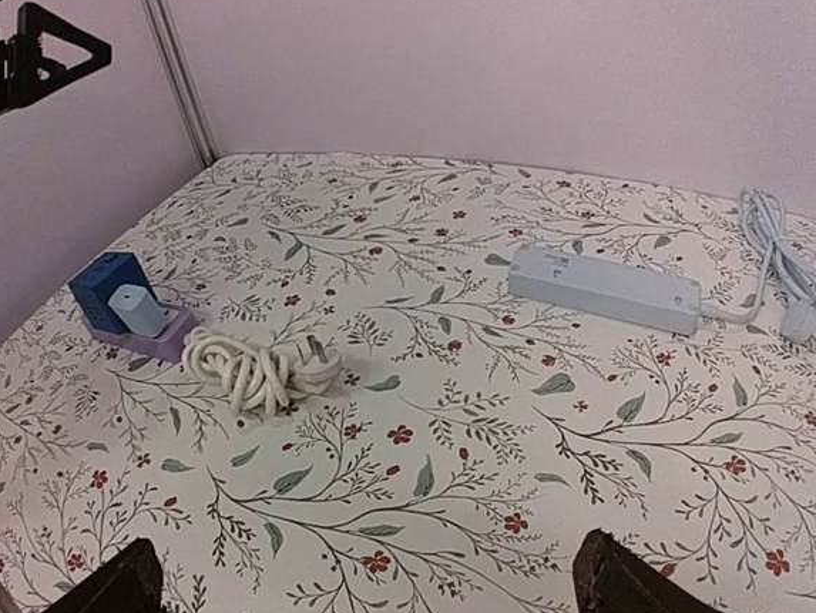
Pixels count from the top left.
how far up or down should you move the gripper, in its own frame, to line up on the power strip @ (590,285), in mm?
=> Go 43 millimetres down.
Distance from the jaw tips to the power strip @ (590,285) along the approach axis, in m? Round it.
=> Around 0.29 metres to go.
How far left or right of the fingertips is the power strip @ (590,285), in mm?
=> Approximately 189 millimetres to the right.
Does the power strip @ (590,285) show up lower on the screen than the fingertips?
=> No.
